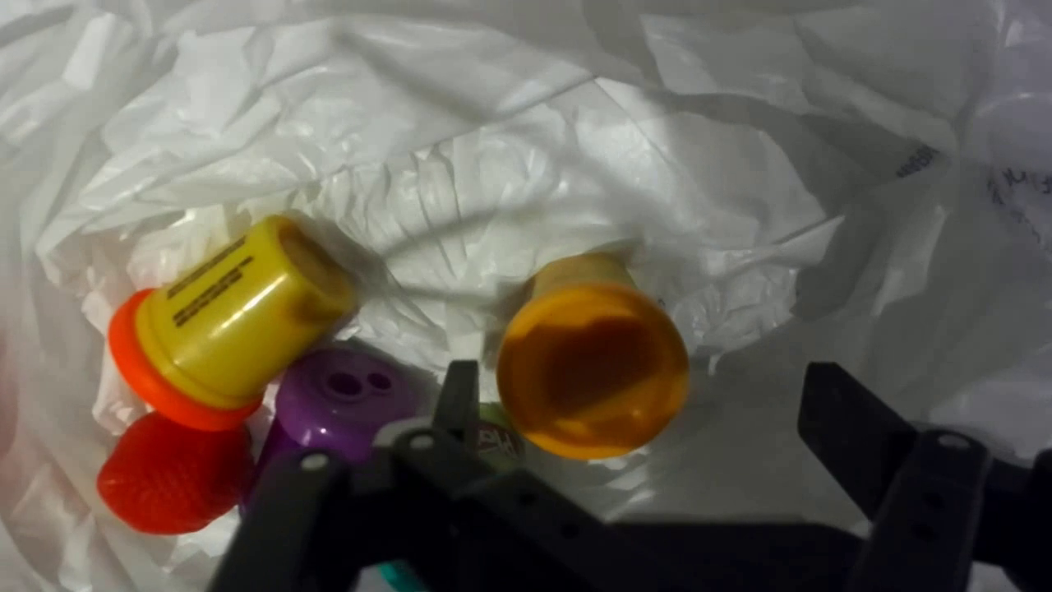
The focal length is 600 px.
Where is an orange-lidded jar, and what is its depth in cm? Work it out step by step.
Position in the image: (592, 370)
Endpoints: (515, 429), (654, 302)
Apparent size = sqrt((654 - 515)^2 + (429 - 302)^2) = 188 px
Real size: about 5.1 cm
Distance from the camera = focal length * real size / apparent size = 600 * 5.1 / 188 = 16.3 cm
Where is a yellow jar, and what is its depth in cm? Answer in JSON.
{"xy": [238, 312], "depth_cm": 17.1}
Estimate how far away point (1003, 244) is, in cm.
14.6
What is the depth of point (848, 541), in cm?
9.2
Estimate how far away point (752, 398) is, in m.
0.21
